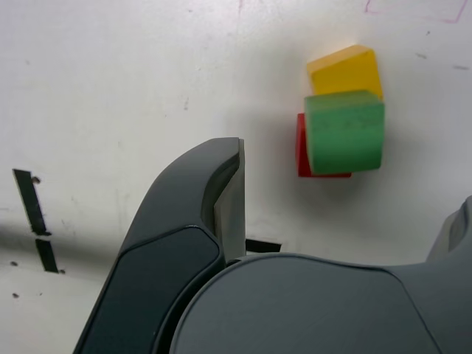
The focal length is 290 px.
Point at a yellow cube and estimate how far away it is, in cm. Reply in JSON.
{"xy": [346, 71], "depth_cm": 18.6}
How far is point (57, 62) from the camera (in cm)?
24.0
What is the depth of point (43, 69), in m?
0.245
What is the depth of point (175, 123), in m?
0.256
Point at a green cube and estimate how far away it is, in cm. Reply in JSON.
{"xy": [345, 130], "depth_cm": 16.1}
